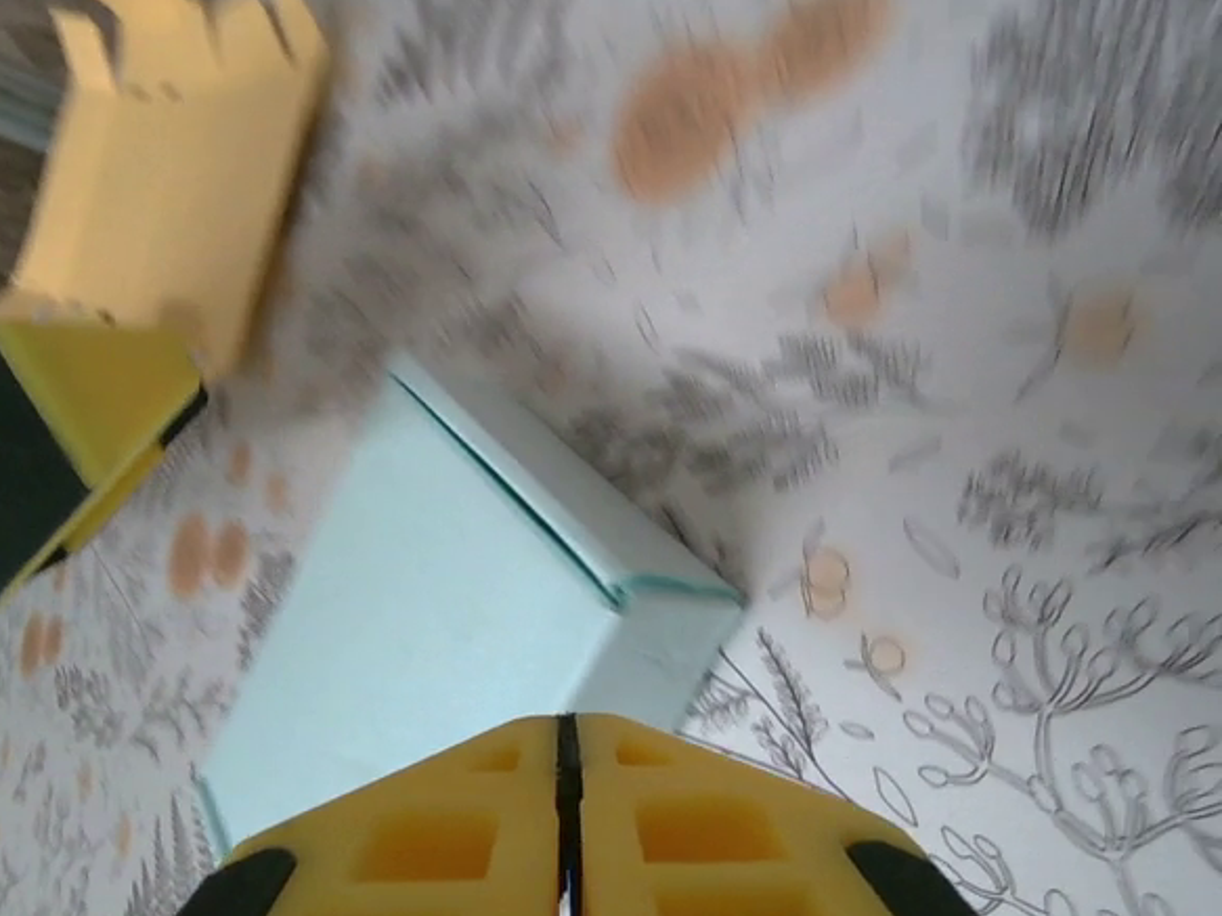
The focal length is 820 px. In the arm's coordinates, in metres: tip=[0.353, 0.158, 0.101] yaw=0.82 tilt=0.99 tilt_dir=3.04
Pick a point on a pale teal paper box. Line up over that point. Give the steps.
Pale teal paper box: pixel (478, 587)
Going straight down, the gripper lands at: (886, 720)
Error right in the image ≈ -0.068 m
Error up in the image ≈ 0.029 m
Image right, in the arm's axes = (cos(yaw), sin(yaw)) = (cos(0.82), sin(0.82)) = (0.682, 0.731)
Image up, in the arm's axes = (-sin(yaw), cos(yaw)) = (-0.731, 0.682)
Move = error right × image right + error up × image up = -0.068 × (0.682, 0.731) + 0.029 × (-0.731, 0.682) = (-0.068, -0.030) m
Target = tip + move = (0.353, 0.158) + (-0.068, -0.030) = (0.285, 0.128) m
Distance to move = √((-0.068)² + (-0.030)²) = 0.074 m
Already lined up (within 0.02 m)? 0.074 ≥ 0.02, so no
